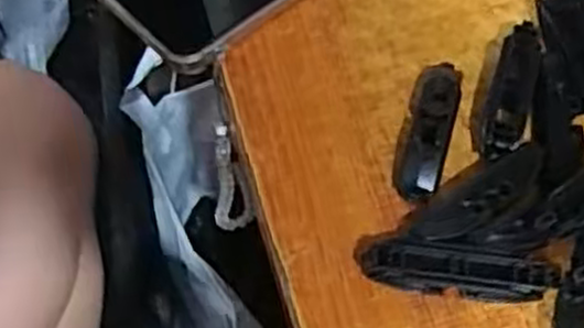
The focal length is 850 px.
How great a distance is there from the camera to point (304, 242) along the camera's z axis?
37.9 cm

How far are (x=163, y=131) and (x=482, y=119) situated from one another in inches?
17.69

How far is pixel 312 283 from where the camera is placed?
0.366m

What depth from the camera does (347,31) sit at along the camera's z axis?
0.444 metres

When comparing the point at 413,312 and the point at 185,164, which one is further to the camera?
the point at 185,164

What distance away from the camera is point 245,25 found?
0.437 m

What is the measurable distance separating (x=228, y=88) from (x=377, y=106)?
0.248ft

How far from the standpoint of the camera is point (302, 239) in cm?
38.0

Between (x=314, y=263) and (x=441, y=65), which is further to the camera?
(x=441, y=65)

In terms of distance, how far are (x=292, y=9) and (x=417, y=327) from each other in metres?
0.184

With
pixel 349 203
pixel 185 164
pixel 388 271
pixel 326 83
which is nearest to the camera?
pixel 388 271

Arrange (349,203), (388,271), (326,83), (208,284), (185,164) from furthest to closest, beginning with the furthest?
(185,164) → (208,284) → (326,83) → (349,203) → (388,271)

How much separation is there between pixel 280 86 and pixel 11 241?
0.481 feet

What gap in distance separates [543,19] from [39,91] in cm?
24.9

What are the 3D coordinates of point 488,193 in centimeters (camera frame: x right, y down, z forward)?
(8.7, 1.3, 37.0)

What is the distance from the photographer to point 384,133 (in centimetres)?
40.9

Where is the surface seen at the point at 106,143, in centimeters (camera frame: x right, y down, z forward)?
(-16.8, -1.8, 78.9)

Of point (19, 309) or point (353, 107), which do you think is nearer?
point (19, 309)

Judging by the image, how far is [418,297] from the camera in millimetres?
362

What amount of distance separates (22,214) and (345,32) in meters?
0.183

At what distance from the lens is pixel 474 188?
14.60 inches

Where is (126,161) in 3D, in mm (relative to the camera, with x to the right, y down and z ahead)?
(-151, -2, 790)

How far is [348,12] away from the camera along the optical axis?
0.451 m
